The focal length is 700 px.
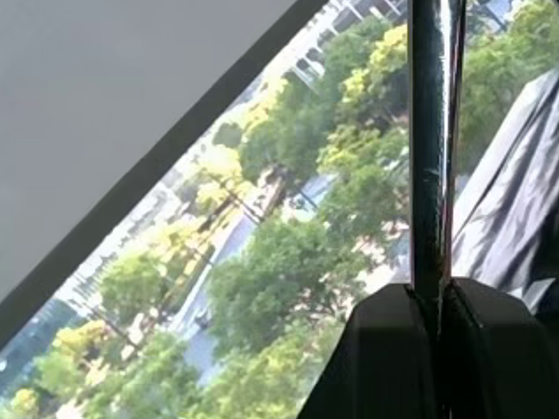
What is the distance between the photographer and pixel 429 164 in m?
0.090

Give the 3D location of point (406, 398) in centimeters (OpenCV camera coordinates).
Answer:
(1.3, 1.9, 6.7)

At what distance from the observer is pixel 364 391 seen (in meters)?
0.068

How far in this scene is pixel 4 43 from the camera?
49.6 cm

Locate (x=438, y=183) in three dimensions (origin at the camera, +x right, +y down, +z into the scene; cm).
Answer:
(2.1, -0.3, 8.9)

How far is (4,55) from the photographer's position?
49.5 centimetres

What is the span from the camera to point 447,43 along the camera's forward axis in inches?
3.56

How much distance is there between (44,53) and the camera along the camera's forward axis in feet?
1.666

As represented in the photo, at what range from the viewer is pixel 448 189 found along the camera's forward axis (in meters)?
0.089

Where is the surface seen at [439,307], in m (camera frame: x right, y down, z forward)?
(0.022, 0.013, 0.091)

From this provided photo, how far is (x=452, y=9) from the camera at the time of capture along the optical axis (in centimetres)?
9.1

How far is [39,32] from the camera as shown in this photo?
508 mm
